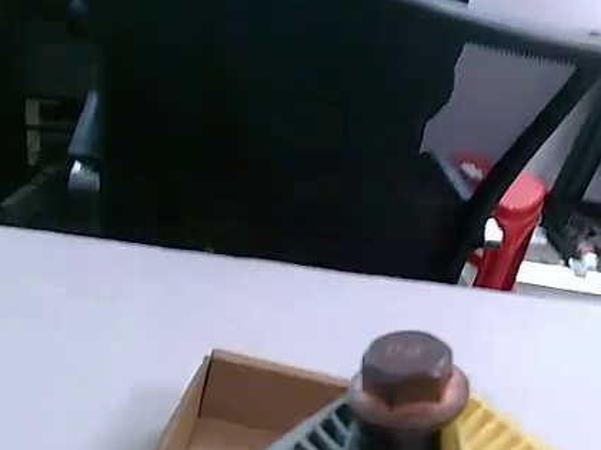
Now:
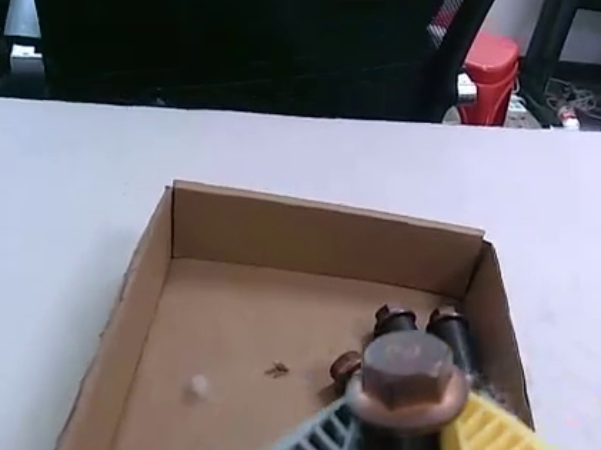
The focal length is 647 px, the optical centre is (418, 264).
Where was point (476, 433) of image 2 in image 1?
on the gripper
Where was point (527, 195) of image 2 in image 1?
[550, 370]
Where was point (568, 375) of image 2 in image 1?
out of view
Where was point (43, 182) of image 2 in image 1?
[92, 324]
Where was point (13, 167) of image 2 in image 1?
[66, 307]
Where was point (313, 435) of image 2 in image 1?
on the gripper
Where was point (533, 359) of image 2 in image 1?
out of view
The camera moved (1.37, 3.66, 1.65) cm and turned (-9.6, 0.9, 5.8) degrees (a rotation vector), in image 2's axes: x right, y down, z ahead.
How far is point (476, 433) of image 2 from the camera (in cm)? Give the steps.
Match in image 1: it moves with the camera, so can't triangulate
Estimated depth ~ 11.0 cm
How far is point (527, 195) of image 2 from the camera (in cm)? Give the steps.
Match in image 1: (550, 370)
Lens distortion: small
Without the rotation = (550, 370) rotated by (9.6, -0.9, -5.8) degrees = (542, 248)
Shift in y = 248 - 195 = 53 px
Pixels from centre = 248 - 264 = -16 px
Depth = (focal length * move down - pixels from centre * move ahead) / shift = (647 * 3.66 - (-16) * 1.65) / 53 = (2368.02 - (-26.4)) / 53 = 2394.42 / 53 = 45.2 cm
